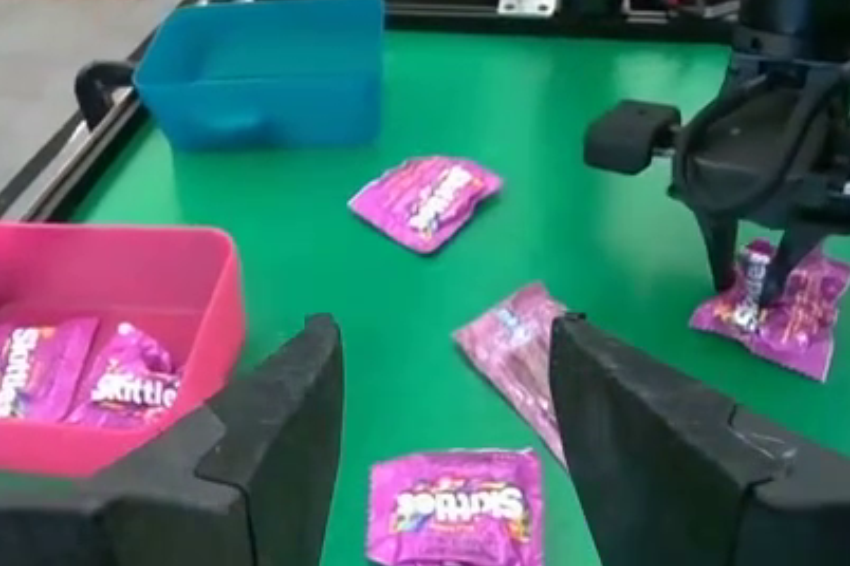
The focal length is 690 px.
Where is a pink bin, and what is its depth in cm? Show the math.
Position in the image: (3, 271)
Opposite edges: (26, 471), (31, 224)
Span in pixels = √((31 − 26)² + (471 − 224)²) = 247 px
Real span ≈ 13.7 cm
Depth = focal length × real span / span in pixels = 690 × 13.7 / 247 = 38.3 cm
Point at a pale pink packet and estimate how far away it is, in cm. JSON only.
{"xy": [504, 336], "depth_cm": 38.5}
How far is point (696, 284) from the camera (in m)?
0.405
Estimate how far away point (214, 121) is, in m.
0.519
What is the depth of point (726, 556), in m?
0.061
